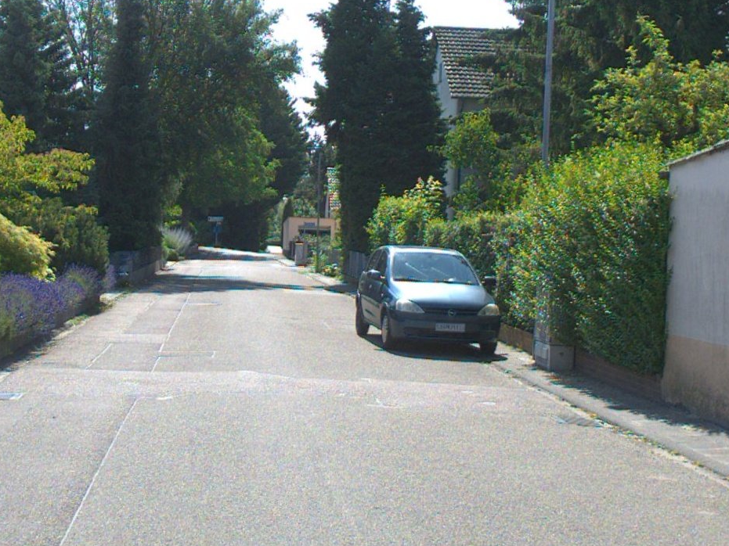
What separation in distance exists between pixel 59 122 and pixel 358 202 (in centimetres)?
1107

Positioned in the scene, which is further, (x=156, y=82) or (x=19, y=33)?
(x=156, y=82)

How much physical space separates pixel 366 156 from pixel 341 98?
231 cm

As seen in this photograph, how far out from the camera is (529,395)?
13141mm

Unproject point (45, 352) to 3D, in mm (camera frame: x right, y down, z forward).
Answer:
(-3998, 953, 15653)

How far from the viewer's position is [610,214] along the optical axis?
13.8 m

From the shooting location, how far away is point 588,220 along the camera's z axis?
14516 mm

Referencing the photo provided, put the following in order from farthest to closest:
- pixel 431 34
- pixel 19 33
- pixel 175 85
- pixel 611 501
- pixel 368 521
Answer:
1. pixel 431 34
2. pixel 175 85
3. pixel 19 33
4. pixel 611 501
5. pixel 368 521

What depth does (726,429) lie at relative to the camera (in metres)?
10.9

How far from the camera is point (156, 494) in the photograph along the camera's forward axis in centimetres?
737

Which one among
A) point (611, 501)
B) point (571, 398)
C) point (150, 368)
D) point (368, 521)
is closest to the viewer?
point (368, 521)

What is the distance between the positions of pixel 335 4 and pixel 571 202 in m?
31.8

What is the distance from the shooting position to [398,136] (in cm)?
4331

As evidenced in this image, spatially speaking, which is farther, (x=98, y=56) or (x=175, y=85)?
(x=175, y=85)

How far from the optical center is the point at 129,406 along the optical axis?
11.1 metres

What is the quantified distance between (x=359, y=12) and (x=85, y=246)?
2387 cm

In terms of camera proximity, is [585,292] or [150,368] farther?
[585,292]

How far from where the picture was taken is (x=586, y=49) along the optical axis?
32508 millimetres

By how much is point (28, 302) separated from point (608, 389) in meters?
6.75

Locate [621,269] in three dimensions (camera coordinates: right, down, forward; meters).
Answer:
(2.68, -0.04, 13.53)

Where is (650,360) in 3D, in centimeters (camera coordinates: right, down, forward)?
(293, 85, 1334)

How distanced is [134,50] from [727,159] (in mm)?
30114

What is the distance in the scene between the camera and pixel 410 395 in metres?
12.3
